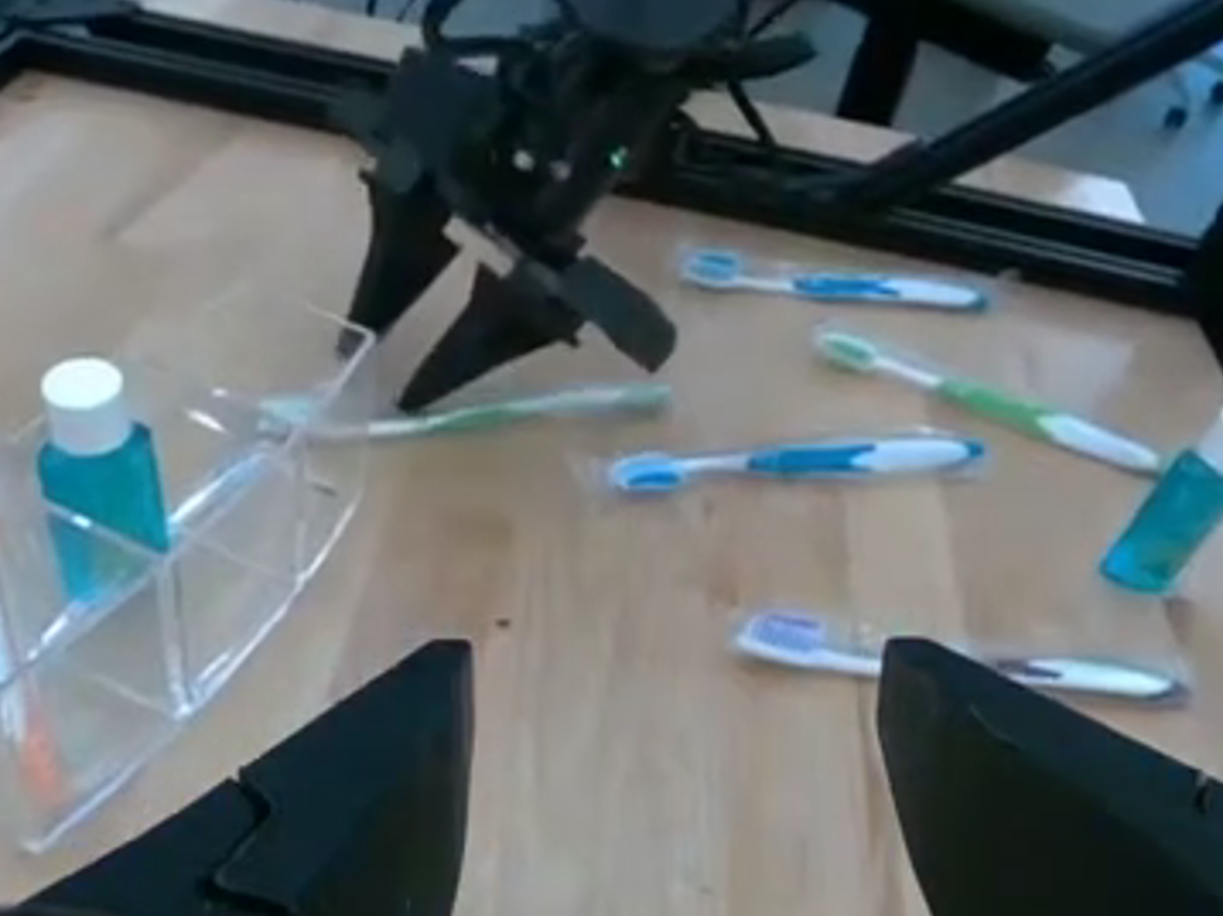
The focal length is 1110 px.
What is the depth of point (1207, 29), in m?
0.563
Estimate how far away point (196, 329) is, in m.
0.499
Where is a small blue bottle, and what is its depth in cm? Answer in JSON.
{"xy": [1200, 487], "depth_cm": 43.7}
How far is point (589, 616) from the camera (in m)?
0.414
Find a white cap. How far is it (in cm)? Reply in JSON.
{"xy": [87, 387], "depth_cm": 31.7}
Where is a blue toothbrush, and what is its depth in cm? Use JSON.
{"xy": [920, 452], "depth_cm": 50.9}
